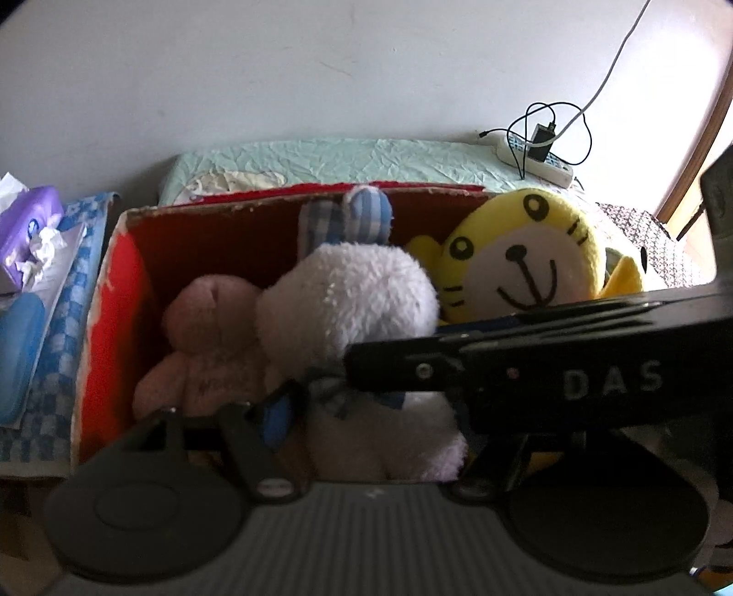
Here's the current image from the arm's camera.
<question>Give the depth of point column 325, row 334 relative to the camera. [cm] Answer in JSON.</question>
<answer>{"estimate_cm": 12.2}</answer>
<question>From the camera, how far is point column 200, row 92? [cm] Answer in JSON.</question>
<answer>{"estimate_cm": 39.2}</answer>
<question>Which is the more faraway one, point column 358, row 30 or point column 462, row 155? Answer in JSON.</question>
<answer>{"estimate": "point column 462, row 155"}</answer>
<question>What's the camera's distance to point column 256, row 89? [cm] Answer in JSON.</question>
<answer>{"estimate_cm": 42.4}</answer>
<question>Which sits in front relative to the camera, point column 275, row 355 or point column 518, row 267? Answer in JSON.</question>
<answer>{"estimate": "point column 275, row 355"}</answer>
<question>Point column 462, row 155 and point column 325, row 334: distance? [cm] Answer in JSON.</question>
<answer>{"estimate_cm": 56.0}</answer>
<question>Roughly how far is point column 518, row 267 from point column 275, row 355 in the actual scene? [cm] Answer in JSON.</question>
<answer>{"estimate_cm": 13.4}</answer>
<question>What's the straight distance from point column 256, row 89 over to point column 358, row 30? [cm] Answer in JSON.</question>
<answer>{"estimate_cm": 18.3}</answer>
